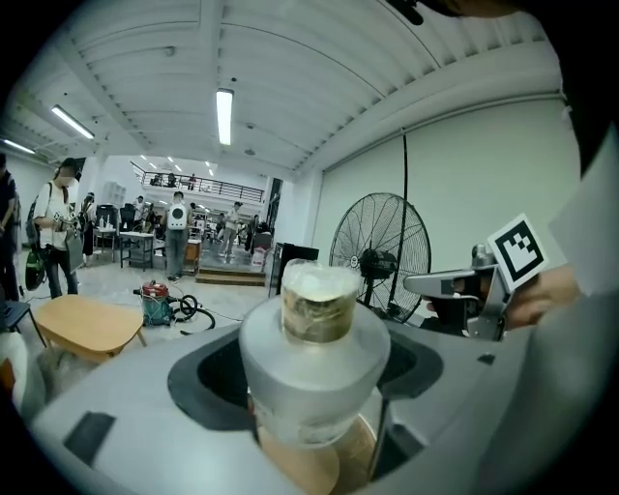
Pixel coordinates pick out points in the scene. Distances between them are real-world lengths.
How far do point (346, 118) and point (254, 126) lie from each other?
1.53m

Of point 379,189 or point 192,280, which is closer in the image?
point 379,189

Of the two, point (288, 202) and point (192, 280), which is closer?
point (192, 280)

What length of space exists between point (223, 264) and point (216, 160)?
265.7 centimetres

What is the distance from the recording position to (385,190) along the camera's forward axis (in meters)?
1.57

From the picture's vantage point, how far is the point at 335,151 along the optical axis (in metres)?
2.12

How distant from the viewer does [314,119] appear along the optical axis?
1.78m

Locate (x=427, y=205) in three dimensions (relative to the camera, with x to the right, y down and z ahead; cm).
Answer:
(112.9, -40.9, 113.8)

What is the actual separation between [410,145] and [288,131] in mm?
1950

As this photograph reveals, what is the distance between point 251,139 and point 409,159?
2.78 m

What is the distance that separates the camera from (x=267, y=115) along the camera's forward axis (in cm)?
174.9

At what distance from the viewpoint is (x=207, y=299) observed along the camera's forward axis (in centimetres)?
202.6

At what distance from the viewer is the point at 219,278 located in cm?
279.1

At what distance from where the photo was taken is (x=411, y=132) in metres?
1.21

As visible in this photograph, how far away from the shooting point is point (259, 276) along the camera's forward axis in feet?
11.09

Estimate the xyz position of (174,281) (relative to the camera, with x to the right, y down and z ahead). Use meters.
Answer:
(-2.654, 0.664, 2.233)

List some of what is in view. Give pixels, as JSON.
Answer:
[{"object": "small container", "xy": [317, 333]}]

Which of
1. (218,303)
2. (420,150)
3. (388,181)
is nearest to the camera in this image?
(420,150)
